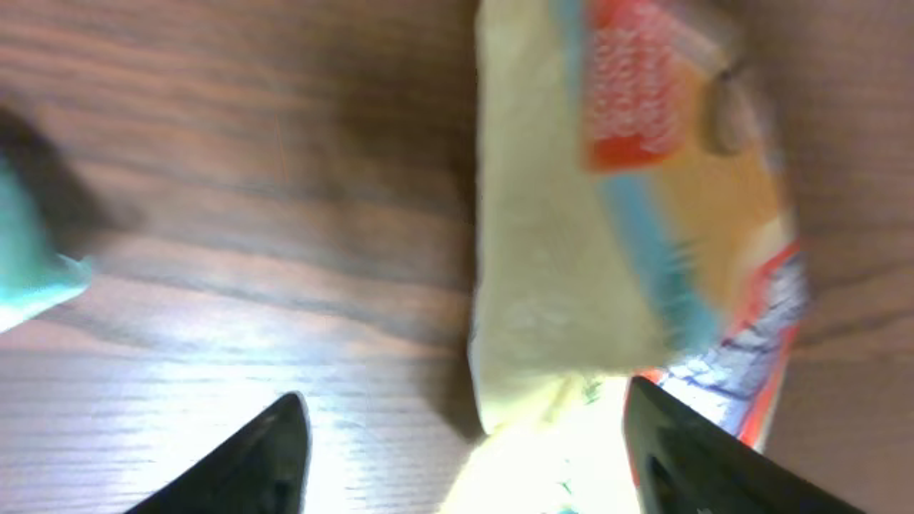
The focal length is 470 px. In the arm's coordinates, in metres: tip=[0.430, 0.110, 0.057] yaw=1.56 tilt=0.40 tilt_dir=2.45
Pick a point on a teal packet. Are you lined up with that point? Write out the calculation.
Teal packet: at (43, 277)
Spot straight below the gripper: (401, 329)
Gap right in the picture ≈ -0.092 m
Gap up in the picture ≈ 0.026 m
Picture right, in the arm's axes = (cos(yaw), sin(yaw)) = (cos(1.56), sin(1.56)) = (0.011, 1.000)
Picture up, in the arm's axes = (-sin(yaw), cos(yaw)) = (-1.000, 0.011)
Move = gap right * picture right + gap up * picture up = -0.092 * (0.011, 1.000) + 0.026 * (-1.000, 0.011) = (-0.027, -0.092) m
Goal = tip + move = (0.430, 0.110) + (-0.027, -0.092) = (0.403, 0.018) m
Length of the move = sqrt((-0.027)^2 + (-0.092)^2) = 0.096 m
Lined up (within 0.02 m)? 0.096 >= 0.02, so no
